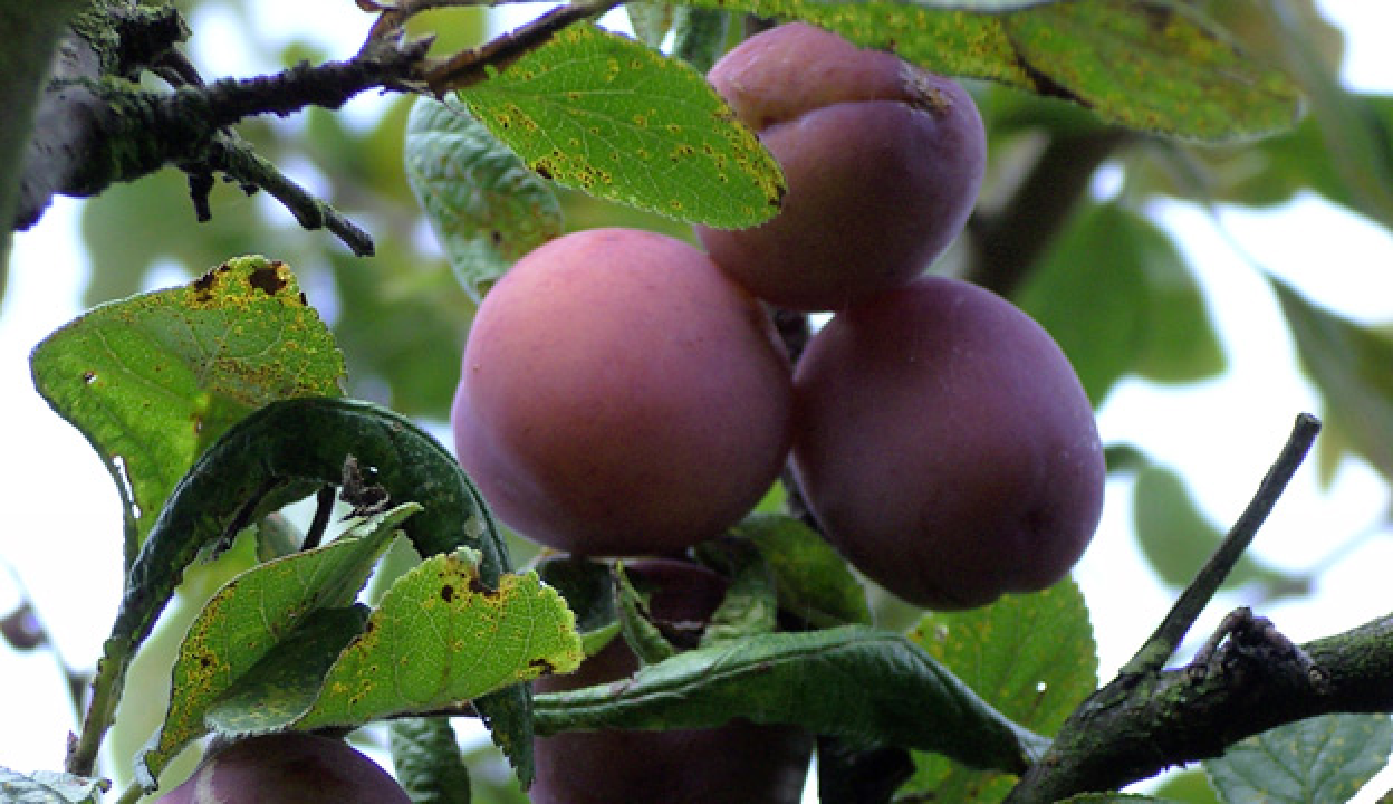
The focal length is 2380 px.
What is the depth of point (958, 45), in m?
0.252
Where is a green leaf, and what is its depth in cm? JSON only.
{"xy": [807, 697], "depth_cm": 27.7}
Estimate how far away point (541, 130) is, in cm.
25.8
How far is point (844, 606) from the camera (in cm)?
31.4
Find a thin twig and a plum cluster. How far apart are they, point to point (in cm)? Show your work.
Thin twig: pixel (1224, 554), depth: about 27.4 cm
Plum cluster: pixel (722, 398), depth: about 29.8 cm
Offset across the image: about 6.0 cm
Depth offset = 29.8 - 27.4 = 2.4 cm
Total distance = sqrt(offset across the image^2 + depth offset^2) = sqrt(6.0^2 + 2.4^2) = 6.5 cm
